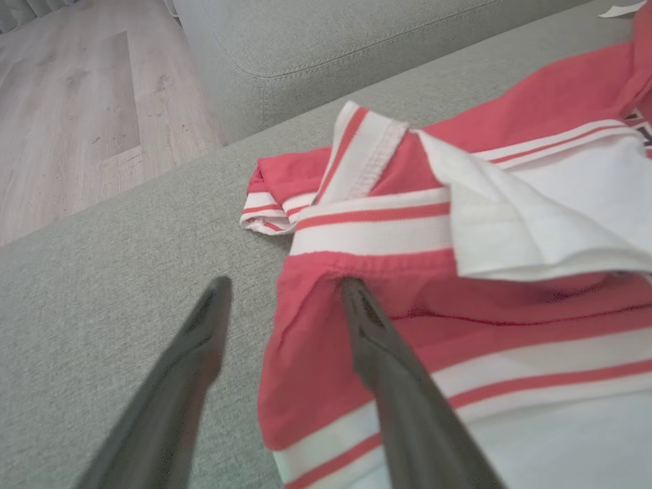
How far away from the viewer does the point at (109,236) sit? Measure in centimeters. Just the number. 19.7
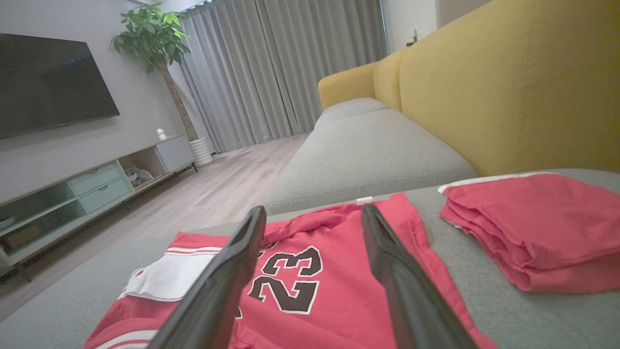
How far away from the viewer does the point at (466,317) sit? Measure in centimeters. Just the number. 19.3
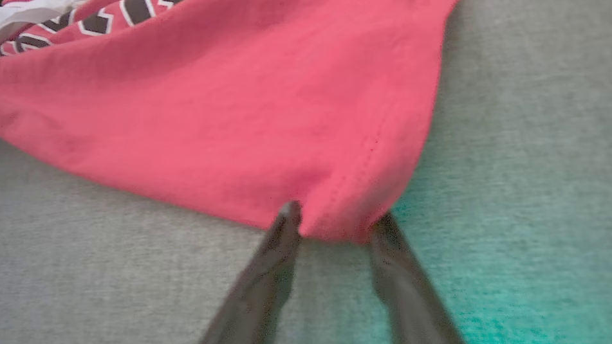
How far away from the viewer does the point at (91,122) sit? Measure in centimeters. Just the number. 17.4
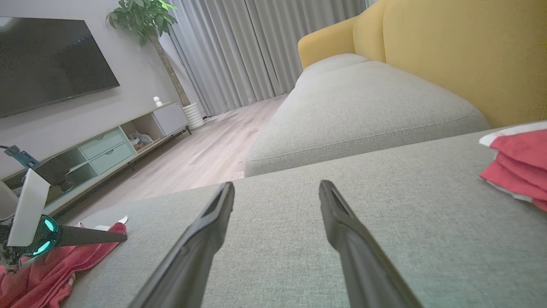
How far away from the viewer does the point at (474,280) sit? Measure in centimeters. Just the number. 12.5
